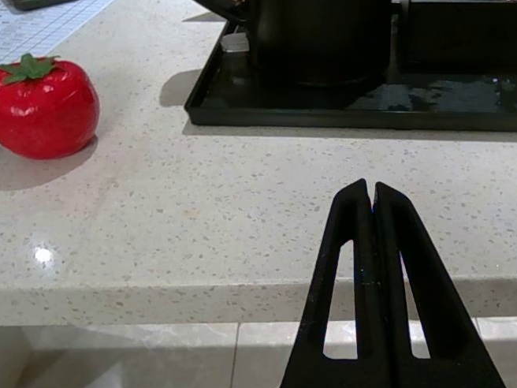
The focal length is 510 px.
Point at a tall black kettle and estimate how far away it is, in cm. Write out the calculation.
Position in the image: (314, 9)
Opposite edges: (211, 11), (390, 11)
Span in the image = 390 − 211 = 179 px
True span ≈ 16.2 cm
Distance from the camera = focal length × true span ÷ span in the image = 510 × 16.2 ÷ 179 = 46.2 cm
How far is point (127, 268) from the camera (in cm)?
32.0
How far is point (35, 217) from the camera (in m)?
0.353
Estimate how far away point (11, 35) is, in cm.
57.5
